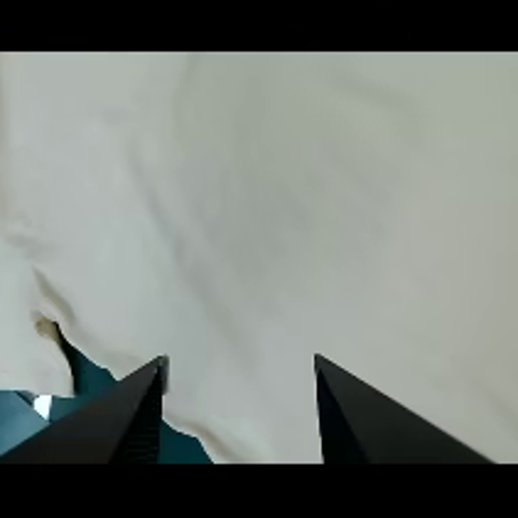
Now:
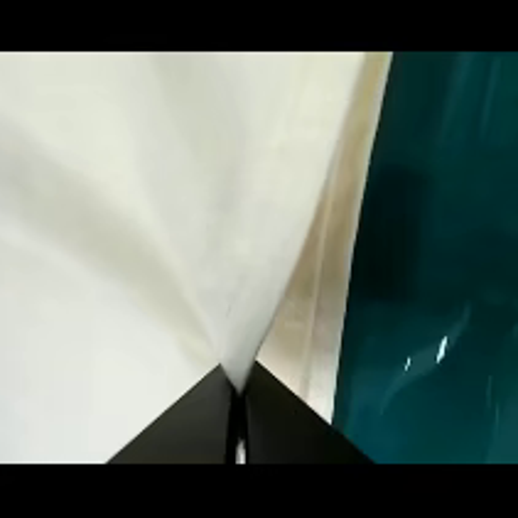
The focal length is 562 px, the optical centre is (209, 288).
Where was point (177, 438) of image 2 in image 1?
on the gripper
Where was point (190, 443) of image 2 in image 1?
on the gripper
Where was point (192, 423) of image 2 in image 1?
on the gripper
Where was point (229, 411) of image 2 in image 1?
on the gripper
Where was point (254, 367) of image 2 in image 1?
on the gripper
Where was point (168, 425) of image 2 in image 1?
on the gripper
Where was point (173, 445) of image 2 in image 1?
on the gripper
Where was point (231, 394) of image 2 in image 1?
on the gripper
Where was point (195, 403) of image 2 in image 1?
on the gripper
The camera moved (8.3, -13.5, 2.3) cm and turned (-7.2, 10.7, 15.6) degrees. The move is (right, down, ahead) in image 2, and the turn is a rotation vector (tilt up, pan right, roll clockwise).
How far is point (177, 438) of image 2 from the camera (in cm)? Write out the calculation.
Match in image 1: it moves with the camera, so can't triangulate
Depth ~ 11.3 cm
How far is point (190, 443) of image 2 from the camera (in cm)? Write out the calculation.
Match in image 1: it moves with the camera, so can't triangulate
Depth ~ 11.1 cm
